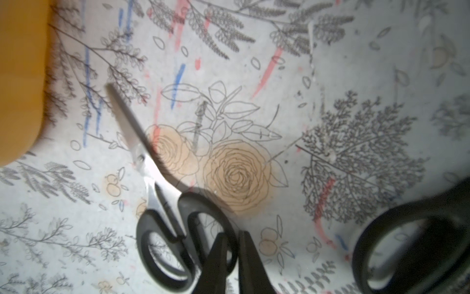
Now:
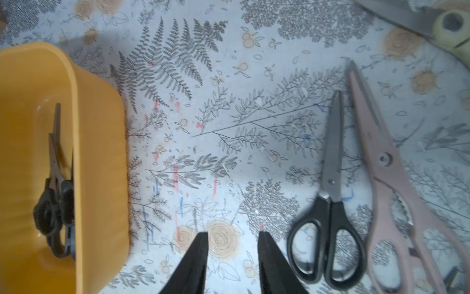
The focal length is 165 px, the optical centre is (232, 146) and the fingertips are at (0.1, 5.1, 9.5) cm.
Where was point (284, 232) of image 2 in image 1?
[363, 213]
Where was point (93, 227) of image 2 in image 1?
out of view
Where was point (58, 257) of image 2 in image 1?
out of view
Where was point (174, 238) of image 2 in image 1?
[145, 143]
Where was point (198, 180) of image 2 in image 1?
[234, 39]
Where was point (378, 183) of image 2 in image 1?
out of view
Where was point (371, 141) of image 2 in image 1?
out of view
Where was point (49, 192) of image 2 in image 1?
out of view
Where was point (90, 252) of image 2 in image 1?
out of view
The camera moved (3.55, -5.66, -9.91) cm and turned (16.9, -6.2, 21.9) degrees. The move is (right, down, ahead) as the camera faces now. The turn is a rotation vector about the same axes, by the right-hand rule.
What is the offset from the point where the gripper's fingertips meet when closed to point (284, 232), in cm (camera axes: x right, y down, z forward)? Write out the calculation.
Match in image 1: (363, 213)
Lens distortion: small
With the camera's turn undone = (363, 213) rotated by (-16.9, 6.2, -21.9) degrees = (448, 213)
Disparity in x = 448 − 284 = 164 px
Pixels from centre = 448 − 232 = 216 px
Depth = (focal length × move right − pixels from centre × move ahead) / disparity = (165 × 3.55 − 216 × (-9.91)) / 164 = (585.75 − (-2140.56)) / 164 = 2726.31 / 164 = 16.6 cm
Right of the camera ≈ 5.3 cm
Down from the camera ≈ 8.1 cm
From the fingertips = (right, down, depth) − fingertips = (5.3, 8.1, 16.6) − (0.1, 5.1, 9.5) = (5.2, 3.0, 7.1) cm
Between the fingers? no
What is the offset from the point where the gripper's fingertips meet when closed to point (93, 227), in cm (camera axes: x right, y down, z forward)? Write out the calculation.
Match in image 1: out of view, so can't triangulate
Estimated depth ≈ 14.4 cm
Right of the camera ≈ -12.2 cm
Down from the camera ≈ 6.6 cm
From the fingertips = (right, down, depth) − fingertips = (-12.2, 6.6, 14.4) − (0.1, 5.1, 9.5) = (-12.3, 1.5, 4.9) cm
Between the fingers? no
